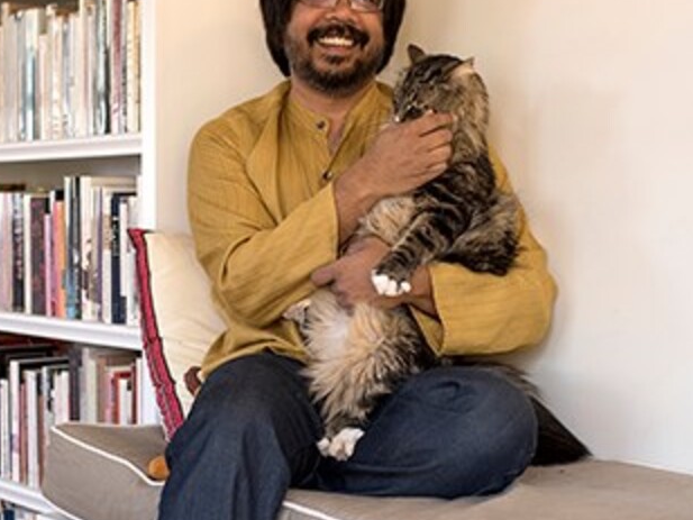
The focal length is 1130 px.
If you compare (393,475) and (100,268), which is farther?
(100,268)

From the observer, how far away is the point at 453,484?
5.15 feet

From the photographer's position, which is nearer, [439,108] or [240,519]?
[240,519]

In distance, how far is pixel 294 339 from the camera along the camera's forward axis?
74.3 inches

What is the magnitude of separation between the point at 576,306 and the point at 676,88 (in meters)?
0.41

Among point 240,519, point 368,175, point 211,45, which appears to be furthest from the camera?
point 211,45

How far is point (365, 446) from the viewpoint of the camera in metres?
1.67

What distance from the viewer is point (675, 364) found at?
182 centimetres

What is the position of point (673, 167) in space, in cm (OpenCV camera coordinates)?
(53, -15, 181)

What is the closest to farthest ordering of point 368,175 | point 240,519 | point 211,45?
point 240,519 → point 368,175 → point 211,45

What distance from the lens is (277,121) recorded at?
2.02 metres

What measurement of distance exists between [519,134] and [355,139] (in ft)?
0.99

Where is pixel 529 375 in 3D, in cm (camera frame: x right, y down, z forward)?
(33, 21, 205)

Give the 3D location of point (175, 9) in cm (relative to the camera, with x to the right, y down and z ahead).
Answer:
(-33, -48, 215)

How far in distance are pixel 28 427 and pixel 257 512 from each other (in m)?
1.13

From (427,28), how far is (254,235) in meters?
0.66

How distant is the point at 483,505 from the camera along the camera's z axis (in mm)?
1510

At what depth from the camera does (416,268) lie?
1711mm

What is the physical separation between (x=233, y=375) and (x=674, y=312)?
72 cm

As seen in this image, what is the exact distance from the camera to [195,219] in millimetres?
1951

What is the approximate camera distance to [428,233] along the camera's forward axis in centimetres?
175

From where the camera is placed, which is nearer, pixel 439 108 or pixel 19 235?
pixel 439 108

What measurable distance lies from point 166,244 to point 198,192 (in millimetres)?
138
